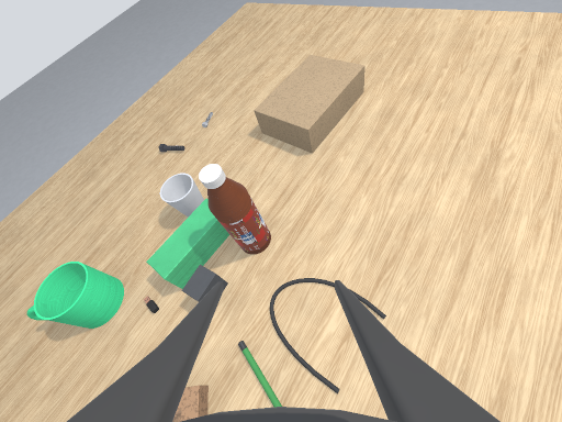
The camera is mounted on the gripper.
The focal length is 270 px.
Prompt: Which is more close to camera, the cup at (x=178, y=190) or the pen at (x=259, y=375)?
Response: pen

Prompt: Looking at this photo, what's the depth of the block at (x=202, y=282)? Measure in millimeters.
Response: 409

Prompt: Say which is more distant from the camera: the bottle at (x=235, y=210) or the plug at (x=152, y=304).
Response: plug

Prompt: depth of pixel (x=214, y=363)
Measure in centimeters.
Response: 39.4

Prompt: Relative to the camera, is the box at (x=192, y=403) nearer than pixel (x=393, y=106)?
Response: yes

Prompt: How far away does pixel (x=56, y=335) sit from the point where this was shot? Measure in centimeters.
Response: 47.4

